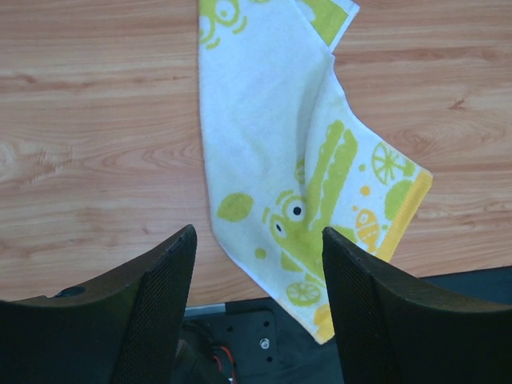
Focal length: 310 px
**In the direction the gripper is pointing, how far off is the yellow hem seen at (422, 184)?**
16.4 cm

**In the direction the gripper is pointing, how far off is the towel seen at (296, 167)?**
16.9 cm

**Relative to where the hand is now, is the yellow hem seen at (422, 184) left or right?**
right

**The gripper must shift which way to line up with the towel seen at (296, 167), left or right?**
right

